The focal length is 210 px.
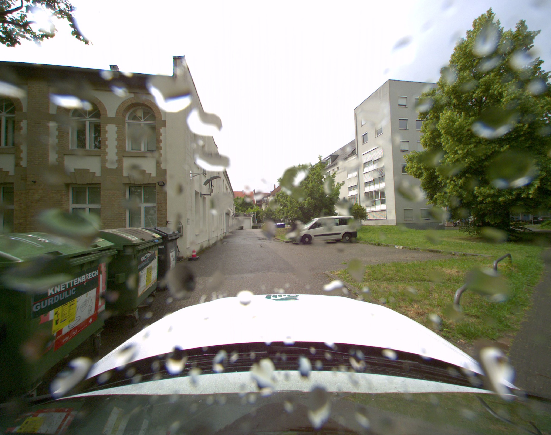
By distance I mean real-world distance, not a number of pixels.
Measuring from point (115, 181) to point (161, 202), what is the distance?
197cm

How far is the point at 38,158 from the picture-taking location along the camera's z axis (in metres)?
8.04

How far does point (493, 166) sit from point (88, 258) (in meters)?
16.8

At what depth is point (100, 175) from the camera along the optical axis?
854 cm

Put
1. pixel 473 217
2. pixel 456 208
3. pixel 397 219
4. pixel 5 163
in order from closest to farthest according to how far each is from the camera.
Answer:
pixel 5 163 < pixel 456 208 < pixel 473 217 < pixel 397 219

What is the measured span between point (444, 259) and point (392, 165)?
24.9 metres

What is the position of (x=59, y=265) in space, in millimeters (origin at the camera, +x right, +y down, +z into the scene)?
(-1907, 424, 1791)

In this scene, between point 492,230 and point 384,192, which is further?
point 384,192

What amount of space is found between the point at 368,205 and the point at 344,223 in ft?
65.5

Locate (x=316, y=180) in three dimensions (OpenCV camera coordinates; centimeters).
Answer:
(471, -452, 2610)

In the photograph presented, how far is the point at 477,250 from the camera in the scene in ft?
24.6

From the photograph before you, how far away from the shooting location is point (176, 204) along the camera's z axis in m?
8.85

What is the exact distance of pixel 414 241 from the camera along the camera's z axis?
1152 cm

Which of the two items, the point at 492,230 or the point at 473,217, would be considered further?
the point at 473,217

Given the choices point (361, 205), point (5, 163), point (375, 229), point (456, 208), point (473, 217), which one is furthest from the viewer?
point (361, 205)

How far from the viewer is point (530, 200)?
10.2 metres

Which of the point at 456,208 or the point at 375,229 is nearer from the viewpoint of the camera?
the point at 456,208

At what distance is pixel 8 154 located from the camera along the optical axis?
8.01 meters

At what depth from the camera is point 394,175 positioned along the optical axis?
27382 millimetres

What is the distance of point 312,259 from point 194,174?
289 inches

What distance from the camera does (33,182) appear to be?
316 inches

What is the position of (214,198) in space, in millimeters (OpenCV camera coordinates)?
(-5514, -1475, 17476)

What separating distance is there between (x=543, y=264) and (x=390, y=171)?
24.3 meters
